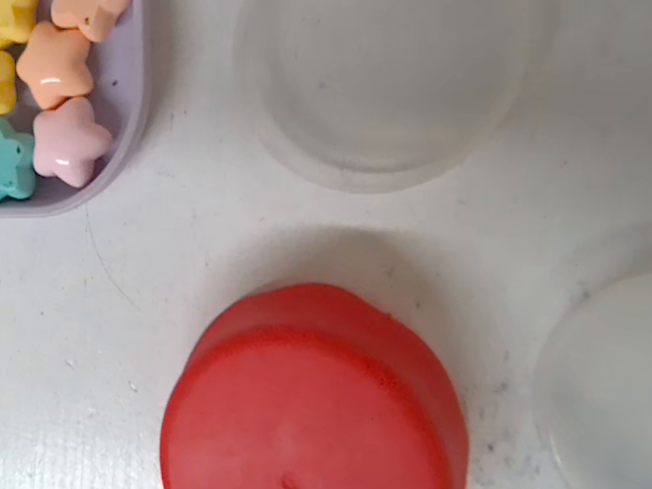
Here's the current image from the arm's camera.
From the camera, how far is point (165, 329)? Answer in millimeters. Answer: about 188 mm
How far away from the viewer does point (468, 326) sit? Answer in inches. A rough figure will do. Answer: about 7 in
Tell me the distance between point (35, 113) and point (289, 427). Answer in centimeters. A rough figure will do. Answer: about 11 cm
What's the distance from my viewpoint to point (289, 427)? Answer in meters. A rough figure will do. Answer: about 0.16 m
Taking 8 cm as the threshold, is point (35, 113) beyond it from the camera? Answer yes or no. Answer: yes
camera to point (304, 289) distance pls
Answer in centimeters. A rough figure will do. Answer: about 18 cm
